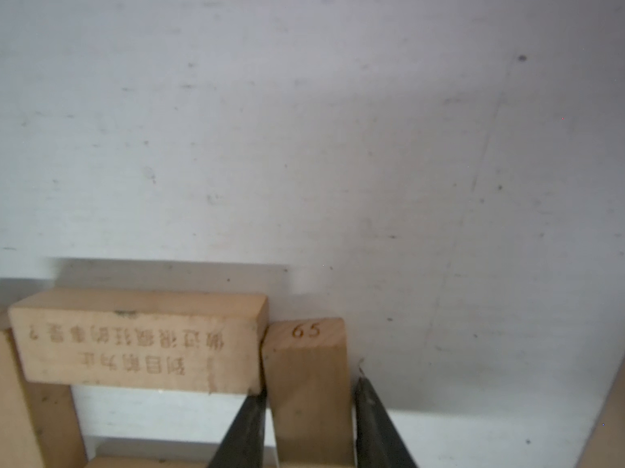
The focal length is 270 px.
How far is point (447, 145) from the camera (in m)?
0.074
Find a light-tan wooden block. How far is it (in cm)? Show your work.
Pixel: (93, 337)
Endpoints: (15, 336), (260, 344)
Size in pixels = √((260 - 15)² + (344 - 336)²) = 245 px
True size ≈ 7.2 cm
Depth = focal length × true size / size in pixels = 270 × 7.2 / 245 = 7.9 cm
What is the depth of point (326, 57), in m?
0.068
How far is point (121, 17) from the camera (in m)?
0.068
